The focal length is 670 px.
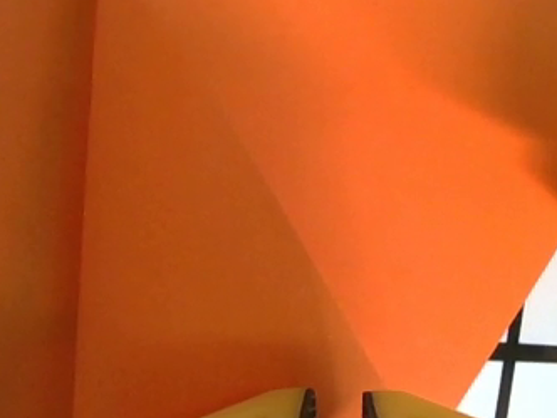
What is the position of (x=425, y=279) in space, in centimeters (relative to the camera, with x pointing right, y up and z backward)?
(2.8, -1.3, -12.4)

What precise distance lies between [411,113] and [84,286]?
0.209 feet

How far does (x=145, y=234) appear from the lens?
98 mm

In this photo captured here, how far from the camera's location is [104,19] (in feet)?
0.30

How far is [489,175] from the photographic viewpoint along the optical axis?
0.428ft

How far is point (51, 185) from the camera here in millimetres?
91

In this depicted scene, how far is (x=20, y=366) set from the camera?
9.2 centimetres

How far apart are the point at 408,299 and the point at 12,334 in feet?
0.22

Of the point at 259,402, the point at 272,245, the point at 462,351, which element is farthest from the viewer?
the point at 462,351

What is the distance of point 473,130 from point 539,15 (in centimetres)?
3.1

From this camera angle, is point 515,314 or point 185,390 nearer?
point 185,390

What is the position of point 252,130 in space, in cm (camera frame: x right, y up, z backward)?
(-0.4, 1.2, -10.4)

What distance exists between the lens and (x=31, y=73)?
89 millimetres

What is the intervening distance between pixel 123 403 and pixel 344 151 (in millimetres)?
53

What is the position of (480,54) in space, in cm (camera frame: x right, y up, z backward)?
(4.0, 3.1, -12.7)

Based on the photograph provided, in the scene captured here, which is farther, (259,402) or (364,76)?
(364,76)

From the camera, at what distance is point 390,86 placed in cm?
11.7

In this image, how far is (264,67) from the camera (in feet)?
0.34

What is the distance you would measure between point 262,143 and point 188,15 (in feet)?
0.07

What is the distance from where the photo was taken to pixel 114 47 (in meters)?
0.09

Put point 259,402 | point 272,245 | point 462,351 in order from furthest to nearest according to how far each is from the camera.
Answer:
1. point 462,351
2. point 272,245
3. point 259,402

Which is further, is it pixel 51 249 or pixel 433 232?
pixel 433 232

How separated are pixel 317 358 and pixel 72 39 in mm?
63
